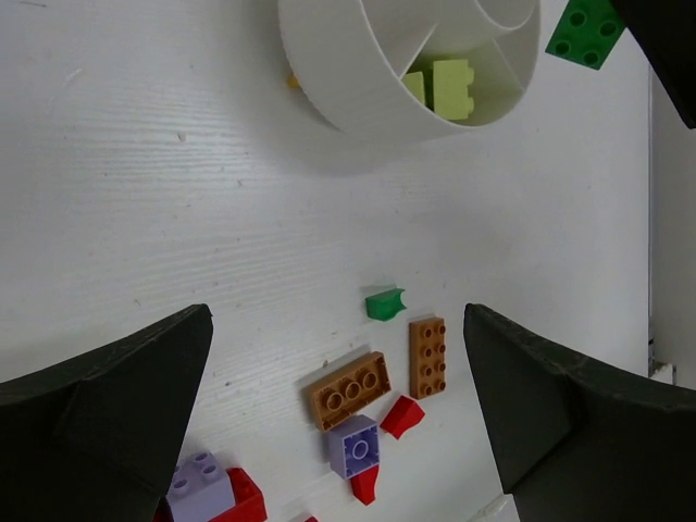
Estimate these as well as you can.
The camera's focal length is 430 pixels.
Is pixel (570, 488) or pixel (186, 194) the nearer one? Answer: Pixel (570, 488).
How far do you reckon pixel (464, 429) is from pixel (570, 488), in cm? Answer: ~34.3 cm.
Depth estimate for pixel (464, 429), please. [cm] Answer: ~39.8 cm.
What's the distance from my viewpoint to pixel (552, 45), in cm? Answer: ~22.9 cm.
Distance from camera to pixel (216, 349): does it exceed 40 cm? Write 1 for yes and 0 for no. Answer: 0
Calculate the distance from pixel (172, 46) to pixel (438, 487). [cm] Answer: ~39.5 cm.
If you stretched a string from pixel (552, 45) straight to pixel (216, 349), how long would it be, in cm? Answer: ~25.7 cm.
